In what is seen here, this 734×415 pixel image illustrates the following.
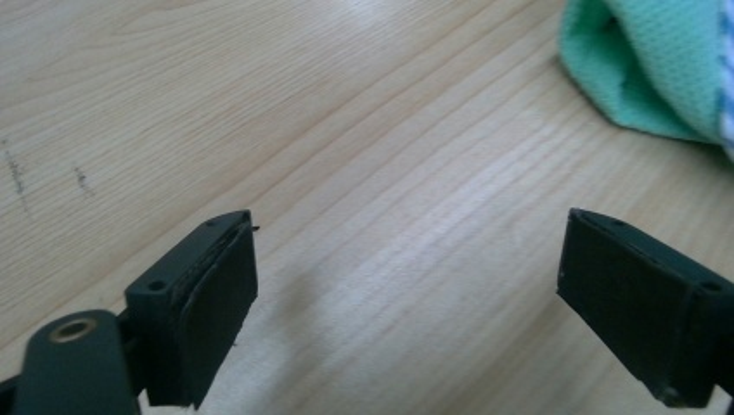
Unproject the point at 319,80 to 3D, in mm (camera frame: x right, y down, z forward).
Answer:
(-20, -52, 154)

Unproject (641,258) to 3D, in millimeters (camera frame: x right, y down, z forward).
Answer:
(52, 10, 71)

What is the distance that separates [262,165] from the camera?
0.460 ft

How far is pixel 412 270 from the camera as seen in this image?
4.79 inches

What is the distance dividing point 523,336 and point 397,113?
8.9 centimetres

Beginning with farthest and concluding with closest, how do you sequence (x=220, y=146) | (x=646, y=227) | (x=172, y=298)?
(x=220, y=146) > (x=646, y=227) > (x=172, y=298)

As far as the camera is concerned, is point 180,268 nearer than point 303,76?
Yes

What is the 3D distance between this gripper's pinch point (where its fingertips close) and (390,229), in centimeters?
1.4

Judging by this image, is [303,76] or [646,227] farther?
[303,76]

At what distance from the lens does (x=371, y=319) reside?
0.383 feet

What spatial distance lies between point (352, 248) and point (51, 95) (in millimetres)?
148

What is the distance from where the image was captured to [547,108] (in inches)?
5.57

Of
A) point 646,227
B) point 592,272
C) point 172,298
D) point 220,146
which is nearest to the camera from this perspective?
point 172,298

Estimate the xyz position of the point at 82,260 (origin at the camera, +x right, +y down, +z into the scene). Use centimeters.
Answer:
(-10.0, 1.8, 13.0)

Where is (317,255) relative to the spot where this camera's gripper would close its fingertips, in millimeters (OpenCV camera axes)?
(-26, 8, 12)

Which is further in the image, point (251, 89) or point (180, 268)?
point (251, 89)

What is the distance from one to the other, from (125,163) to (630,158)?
187mm

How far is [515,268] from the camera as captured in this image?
12.0 centimetres

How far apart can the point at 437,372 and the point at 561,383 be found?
0.035 m

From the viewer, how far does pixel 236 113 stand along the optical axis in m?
0.150

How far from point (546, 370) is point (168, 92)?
0.172 meters

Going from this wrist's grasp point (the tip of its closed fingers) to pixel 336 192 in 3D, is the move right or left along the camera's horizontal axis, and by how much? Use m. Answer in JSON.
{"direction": "left", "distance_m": 0.020}

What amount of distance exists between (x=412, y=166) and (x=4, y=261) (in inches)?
5.86

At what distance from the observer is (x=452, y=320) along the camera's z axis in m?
0.115

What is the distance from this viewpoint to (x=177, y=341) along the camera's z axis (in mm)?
62

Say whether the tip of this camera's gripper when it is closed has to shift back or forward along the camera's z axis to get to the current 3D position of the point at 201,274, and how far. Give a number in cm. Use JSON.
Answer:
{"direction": "back", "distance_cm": 4.4}

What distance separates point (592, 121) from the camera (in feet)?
0.453
